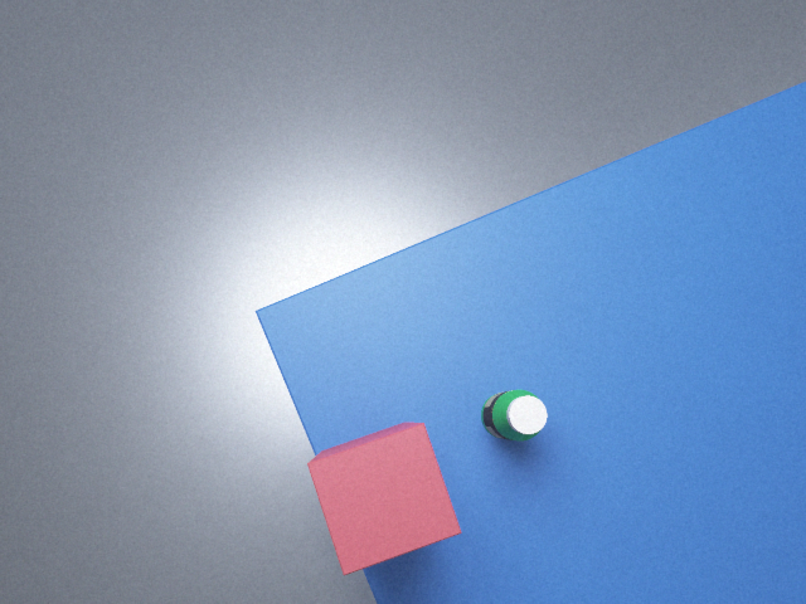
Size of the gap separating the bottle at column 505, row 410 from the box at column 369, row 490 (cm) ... 7
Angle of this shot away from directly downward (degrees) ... 8
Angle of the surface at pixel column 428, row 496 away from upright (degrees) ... 90
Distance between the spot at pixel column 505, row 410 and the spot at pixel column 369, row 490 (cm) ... 18
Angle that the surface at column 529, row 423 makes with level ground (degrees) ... 0
